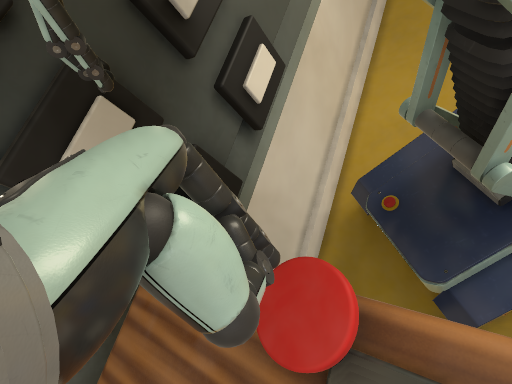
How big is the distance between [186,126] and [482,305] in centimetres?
78.4

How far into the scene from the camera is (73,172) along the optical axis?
0.077 metres

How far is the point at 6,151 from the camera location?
1.132 ft

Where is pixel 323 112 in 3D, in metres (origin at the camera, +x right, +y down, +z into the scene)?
(0.257, -0.303, 1.191)

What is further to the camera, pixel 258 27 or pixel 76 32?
pixel 258 27

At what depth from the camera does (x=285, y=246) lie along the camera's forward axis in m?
1.045

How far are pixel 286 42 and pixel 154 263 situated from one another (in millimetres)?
790

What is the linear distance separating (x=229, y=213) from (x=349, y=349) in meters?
0.156

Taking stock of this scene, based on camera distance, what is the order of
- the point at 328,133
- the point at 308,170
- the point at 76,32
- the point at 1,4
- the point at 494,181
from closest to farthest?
the point at 76,32, the point at 1,4, the point at 494,181, the point at 308,170, the point at 328,133

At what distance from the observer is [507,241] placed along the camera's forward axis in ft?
2.335

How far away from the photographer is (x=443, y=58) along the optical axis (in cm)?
57.6

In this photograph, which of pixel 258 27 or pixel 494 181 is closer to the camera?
pixel 494 181

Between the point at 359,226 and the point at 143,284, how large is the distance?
1.121m

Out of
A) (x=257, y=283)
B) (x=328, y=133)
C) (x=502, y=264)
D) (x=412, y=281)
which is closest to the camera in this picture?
(x=257, y=283)

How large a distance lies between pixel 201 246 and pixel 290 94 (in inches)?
38.75

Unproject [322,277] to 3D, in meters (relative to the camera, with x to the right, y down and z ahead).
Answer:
(0.054, 0.070, 0.256)

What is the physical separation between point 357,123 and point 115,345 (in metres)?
1.212

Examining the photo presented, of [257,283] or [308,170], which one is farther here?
[308,170]

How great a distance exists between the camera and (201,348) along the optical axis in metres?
0.346

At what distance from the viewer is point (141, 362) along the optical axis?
15.18 inches

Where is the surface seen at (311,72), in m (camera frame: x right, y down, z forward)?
(0.196, -0.421, 1.102)

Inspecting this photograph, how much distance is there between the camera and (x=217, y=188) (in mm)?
149

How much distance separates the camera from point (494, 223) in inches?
29.14
